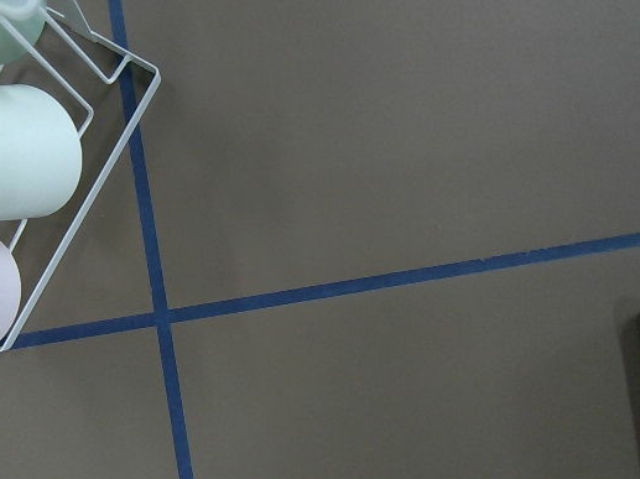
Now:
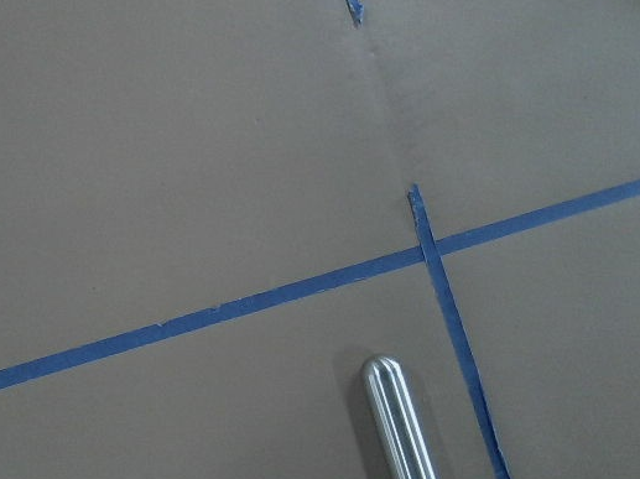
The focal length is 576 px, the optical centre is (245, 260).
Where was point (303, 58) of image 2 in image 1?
[616, 59]
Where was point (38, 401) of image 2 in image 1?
[388, 305]
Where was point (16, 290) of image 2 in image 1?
[378, 219]
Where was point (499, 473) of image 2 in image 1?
out of view
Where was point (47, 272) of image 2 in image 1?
[402, 209]
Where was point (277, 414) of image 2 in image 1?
[566, 340]
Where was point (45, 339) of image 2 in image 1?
[396, 259]
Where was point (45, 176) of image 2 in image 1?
[406, 134]
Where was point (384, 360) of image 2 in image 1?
out of view
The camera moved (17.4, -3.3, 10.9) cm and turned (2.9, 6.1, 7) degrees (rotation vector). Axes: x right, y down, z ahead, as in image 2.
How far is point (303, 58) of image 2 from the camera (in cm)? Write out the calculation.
In image 1: (616, 59)
Lens distortion: small
Corrected for the turn = (616, 59) rotated by (-2.9, -6.1, -7) degrees = (506, 65)
Disparity in x = 506 - 303 = 203 px
Pixels from centre = 506 - 245 = 261 px
Depth = (focal length * move right - pixels from centre * move ahead) / disparity = (576 * 17.4 - 261 * 10.9) / 203 = (10022.4 - 2844.9) / 203 = 7177.5 / 203 = 35.4 cm
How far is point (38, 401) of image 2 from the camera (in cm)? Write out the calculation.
In image 1: (388, 305)
Lens distortion: small
Corrected for the turn = (388, 305) rotated by (-2.9, -6.1, -7) degrees = (331, 319)
Disparity in x = 331 - 38 = 293 px
Pixels from centre = 331 - 245 = 86 px
Depth = (focal length * move right - pixels from centre * move ahead) / disparity = (576 * 17.4 - 86 * 10.9) / 293 = (10022.4 - 937.4) / 293 = 9085 / 293 = 31.0 cm
